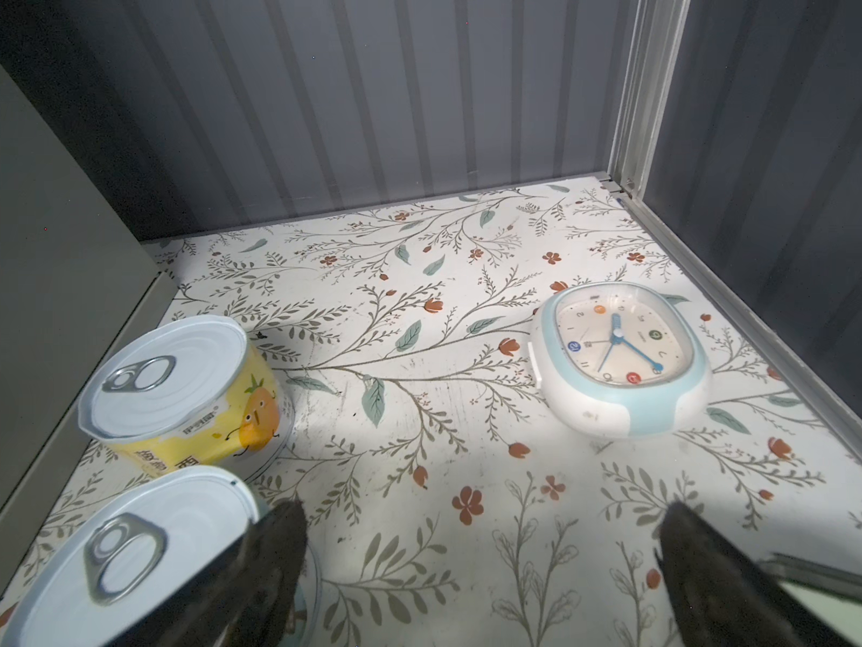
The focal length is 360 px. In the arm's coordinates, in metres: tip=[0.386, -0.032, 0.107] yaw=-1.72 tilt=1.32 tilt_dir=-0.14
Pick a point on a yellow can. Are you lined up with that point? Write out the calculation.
Yellow can: at (179, 386)
Going straight down, the gripper lands at: (488, 617)
Offset right in the image ≈ -0.150 m
Offset up in the image ≈ 0.078 m
Image right, in the arm's axes = (cos(yaw), sin(yaw)) = (cos(-1.72), sin(-1.72)) = (-0.149, -0.989)
Image up, in the arm's axes = (-sin(yaw), cos(yaw)) = (0.989, -0.149)
Move = offset right · image right + offset up · image up = -0.150 · (-0.149, -0.989) + 0.078 · (0.989, -0.149) = (0.099, 0.137) m
New position = tip + move = (0.386, -0.032) + (0.099, 0.137) = (0.485, 0.105) m
Length of the move = √(0.099² + 0.137²) = 0.169 m
Lined up (within 0.02 m)? 0.169 ≥ 0.02, so no
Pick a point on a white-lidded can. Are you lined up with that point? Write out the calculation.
White-lidded can: at (130, 554)
Going straight down, the gripper lands at: (488, 617)
Offset right in the image ≈ -0.125 m
Offset up in the image ≈ 0.007 m
Image right, in the arm's axes = (cos(yaw), sin(yaw)) = (cos(-1.72), sin(-1.72)) = (-0.149, -0.989)
Image up, in the arm's axes = (-sin(yaw), cos(yaw)) = (0.989, -0.149)
Move = offset right · image right + offset up · image up = -0.125 · (-0.149, -0.989) + 0.007 · (0.989, -0.149) = (0.026, 0.123) m
New position = tip + move = (0.386, -0.032) + (0.026, 0.123) = (0.412, 0.091) m
Length of the move = √(0.026² + 0.123²) = 0.126 m
Lined up (within 0.02 m)? 0.126 ≥ 0.02, so no
